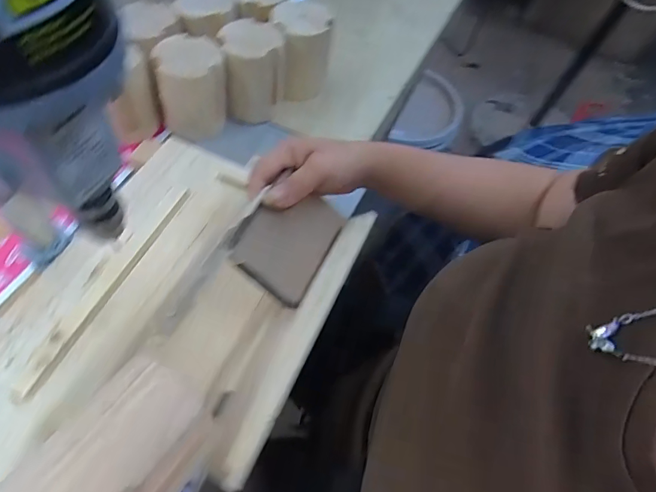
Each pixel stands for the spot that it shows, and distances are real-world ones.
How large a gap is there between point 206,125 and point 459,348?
42.6cm

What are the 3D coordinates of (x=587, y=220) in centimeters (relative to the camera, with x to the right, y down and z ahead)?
(13.4, -1.3, 23.3)

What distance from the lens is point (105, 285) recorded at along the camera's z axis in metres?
0.37

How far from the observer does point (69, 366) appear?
1.116 ft

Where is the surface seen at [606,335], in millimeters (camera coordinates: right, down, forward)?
(111, 36, 182)

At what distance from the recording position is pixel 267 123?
1.827ft

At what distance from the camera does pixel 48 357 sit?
1.099 ft

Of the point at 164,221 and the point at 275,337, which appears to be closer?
the point at 275,337

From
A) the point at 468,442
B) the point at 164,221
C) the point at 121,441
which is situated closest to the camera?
the point at 468,442

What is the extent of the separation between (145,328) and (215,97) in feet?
0.94

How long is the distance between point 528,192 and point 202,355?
0.999 feet

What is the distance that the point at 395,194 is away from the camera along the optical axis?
37.5 cm

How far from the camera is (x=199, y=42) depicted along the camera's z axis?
18.64 inches

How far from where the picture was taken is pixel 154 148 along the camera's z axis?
19.08 inches

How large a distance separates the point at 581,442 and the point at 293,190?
0.24 m

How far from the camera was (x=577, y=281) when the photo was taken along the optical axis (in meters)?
0.20

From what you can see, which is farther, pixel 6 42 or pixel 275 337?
pixel 275 337

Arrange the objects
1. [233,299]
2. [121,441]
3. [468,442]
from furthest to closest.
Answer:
[233,299] → [121,441] → [468,442]

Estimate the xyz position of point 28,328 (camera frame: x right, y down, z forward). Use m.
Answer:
(-0.268, 0.074, 0.352)

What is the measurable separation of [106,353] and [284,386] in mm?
174

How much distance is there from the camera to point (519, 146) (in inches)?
37.51

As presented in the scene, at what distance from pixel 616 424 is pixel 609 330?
42 millimetres

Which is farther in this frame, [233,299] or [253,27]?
[253,27]
